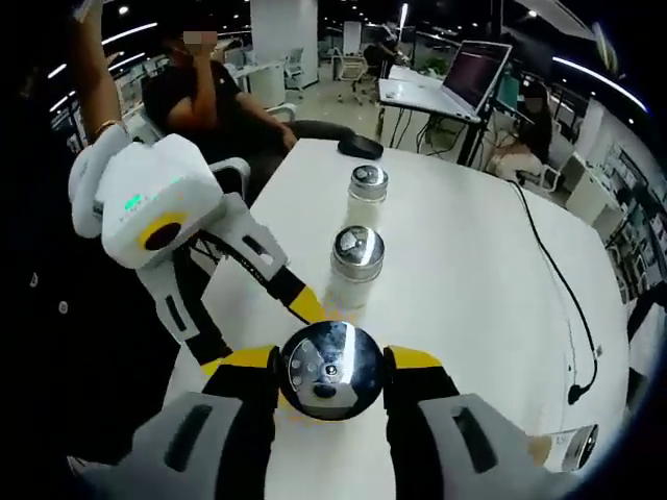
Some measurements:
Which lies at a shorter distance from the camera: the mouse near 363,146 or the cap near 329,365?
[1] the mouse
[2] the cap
2
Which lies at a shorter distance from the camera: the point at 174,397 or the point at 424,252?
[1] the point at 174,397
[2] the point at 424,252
1
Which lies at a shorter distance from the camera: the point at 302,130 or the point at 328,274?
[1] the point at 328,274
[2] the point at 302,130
1
